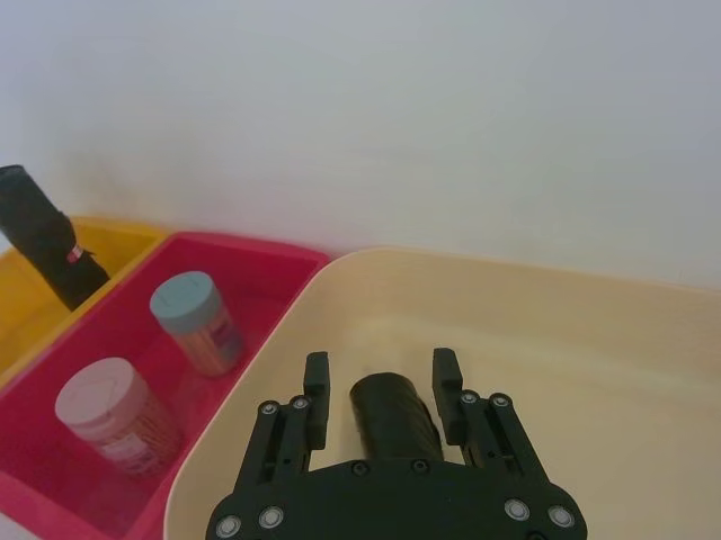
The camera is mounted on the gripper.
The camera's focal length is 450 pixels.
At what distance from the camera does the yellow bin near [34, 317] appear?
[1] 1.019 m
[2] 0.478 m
2
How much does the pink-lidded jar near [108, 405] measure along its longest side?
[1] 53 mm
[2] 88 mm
2
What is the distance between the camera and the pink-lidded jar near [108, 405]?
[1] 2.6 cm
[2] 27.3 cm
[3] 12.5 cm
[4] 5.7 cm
2
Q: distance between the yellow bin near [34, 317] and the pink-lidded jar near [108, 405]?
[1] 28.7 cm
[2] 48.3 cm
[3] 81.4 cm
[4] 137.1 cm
1
